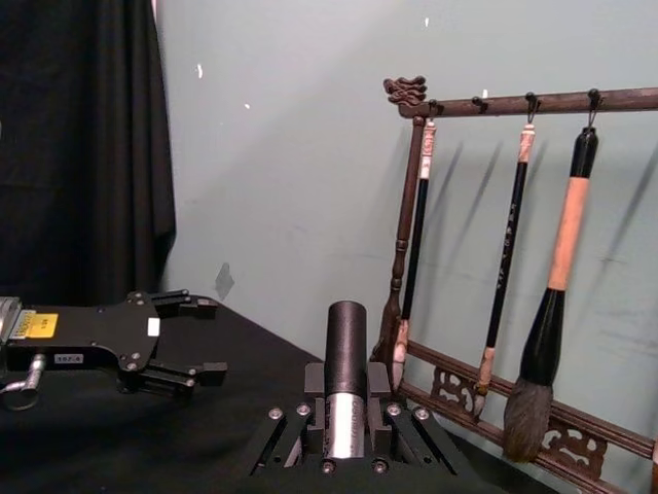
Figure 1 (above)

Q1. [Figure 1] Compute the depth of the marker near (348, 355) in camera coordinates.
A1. 6.2 inches

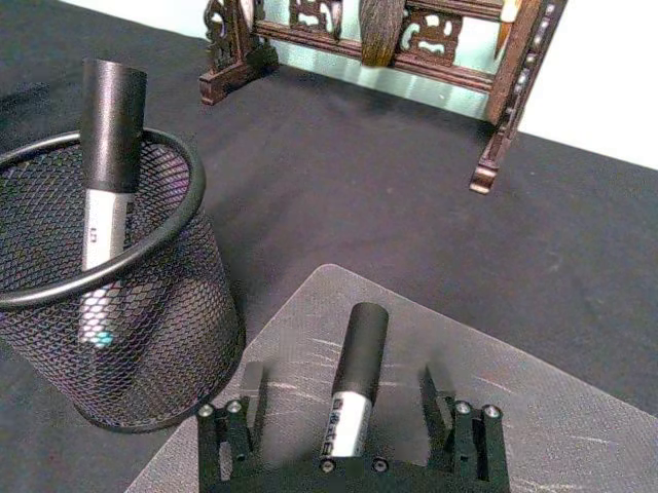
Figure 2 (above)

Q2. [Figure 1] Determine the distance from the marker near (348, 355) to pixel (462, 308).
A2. 12.0 inches

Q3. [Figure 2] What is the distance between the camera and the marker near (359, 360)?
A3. 6.9 inches

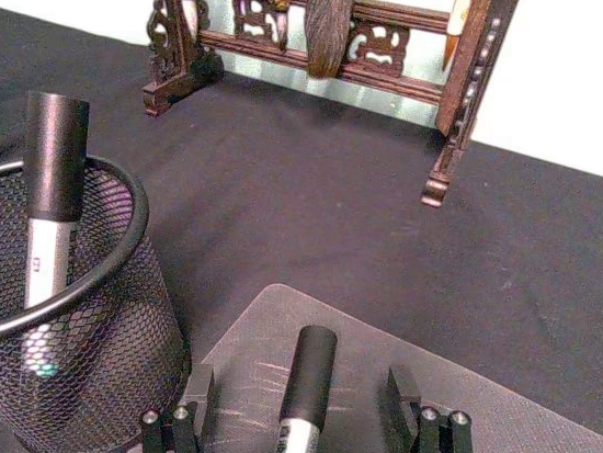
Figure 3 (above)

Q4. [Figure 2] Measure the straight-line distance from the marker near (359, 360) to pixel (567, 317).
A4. 4.8 inches

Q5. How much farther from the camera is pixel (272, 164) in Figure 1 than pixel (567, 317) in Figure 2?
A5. 17.7 inches

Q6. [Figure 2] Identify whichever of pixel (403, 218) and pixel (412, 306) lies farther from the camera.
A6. pixel (403, 218)

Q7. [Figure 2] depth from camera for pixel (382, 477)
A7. 4.3 inches

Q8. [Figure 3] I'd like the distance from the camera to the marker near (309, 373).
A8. 7.3 inches

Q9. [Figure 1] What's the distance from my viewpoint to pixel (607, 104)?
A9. 10.9 inches

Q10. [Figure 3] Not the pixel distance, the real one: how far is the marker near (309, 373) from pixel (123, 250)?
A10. 3.9 inches

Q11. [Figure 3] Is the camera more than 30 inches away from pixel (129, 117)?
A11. no

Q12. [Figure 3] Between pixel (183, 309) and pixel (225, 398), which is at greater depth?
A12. pixel (183, 309)

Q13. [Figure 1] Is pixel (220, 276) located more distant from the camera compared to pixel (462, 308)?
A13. yes

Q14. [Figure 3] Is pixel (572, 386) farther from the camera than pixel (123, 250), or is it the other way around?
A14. pixel (572, 386)

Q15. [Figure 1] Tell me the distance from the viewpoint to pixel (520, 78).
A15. 14.9 inches

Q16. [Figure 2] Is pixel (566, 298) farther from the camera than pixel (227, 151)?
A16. no

